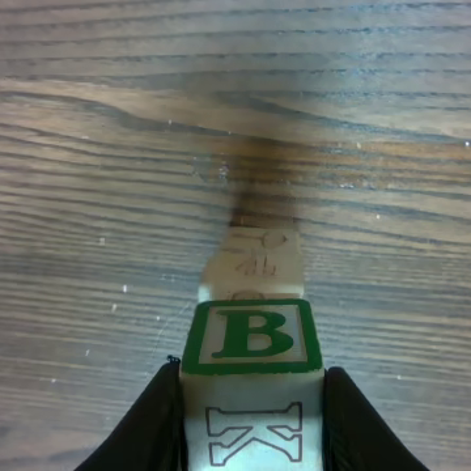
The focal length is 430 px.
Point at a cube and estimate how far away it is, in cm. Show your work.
Position in the image: (253, 370)
Endpoints: (182, 384), (322, 384)
Size in the image = 322 - 182 = 140 px
Physical size ~ 2.8 cm
Distance from the camera = focal length * physical size / size in the image = 430 * 2.8 / 140 = 8.6 cm
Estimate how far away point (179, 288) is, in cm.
18.6
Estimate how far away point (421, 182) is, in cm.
16.9
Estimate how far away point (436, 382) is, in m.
0.194
